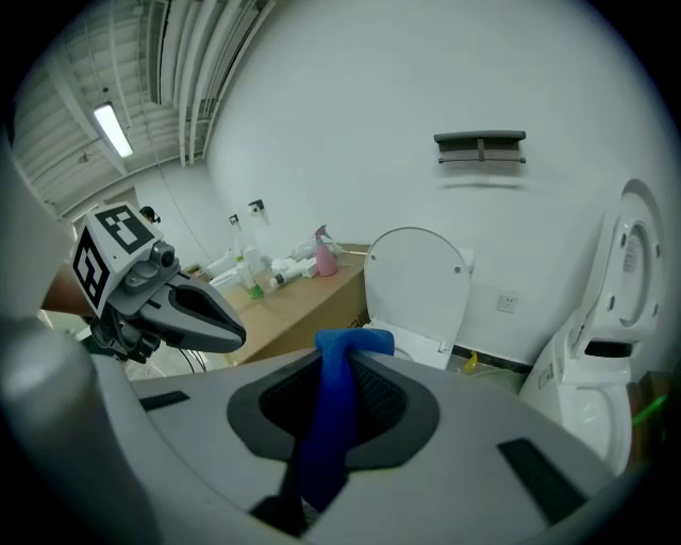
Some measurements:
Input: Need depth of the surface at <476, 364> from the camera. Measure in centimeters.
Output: Its depth is about 70.7 centimeters.
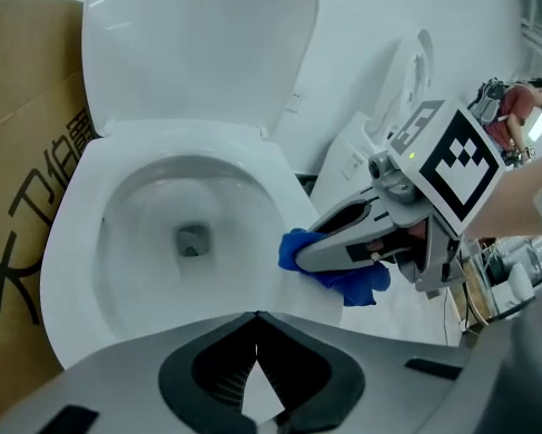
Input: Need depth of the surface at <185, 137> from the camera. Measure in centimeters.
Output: Its depth is about 25.6 centimeters.
